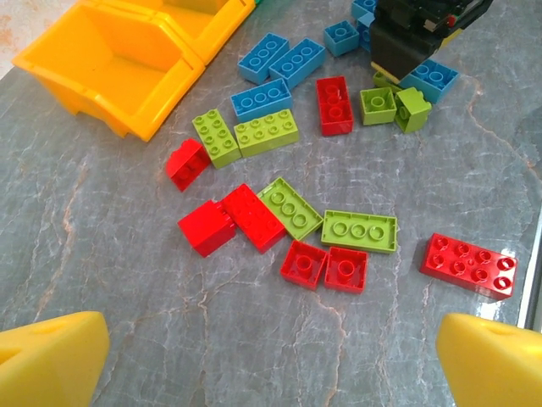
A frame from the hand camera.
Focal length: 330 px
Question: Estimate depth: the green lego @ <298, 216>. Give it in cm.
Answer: Around 31.6 cm.

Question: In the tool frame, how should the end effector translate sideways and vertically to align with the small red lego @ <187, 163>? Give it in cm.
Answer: The sideways and vertical offset from the gripper's axis to the small red lego @ <187, 163> is 8.6 cm to the left and 3.9 cm down.

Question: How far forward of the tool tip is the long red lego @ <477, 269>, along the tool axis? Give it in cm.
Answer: Roughly 14.6 cm.

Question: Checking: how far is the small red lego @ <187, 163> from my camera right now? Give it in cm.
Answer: The small red lego @ <187, 163> sits about 34.2 cm away.

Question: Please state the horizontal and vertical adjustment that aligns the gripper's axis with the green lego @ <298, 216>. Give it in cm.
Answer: The alignment correction needed for the green lego @ <298, 216> in the gripper's own frame is 2.6 cm to the right and 7.6 cm down.

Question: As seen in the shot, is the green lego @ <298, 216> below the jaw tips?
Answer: No.

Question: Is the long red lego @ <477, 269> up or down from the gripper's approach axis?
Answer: In the gripper's own frame, pointing straight at the long red lego @ <477, 269> requires the gripper to move down.

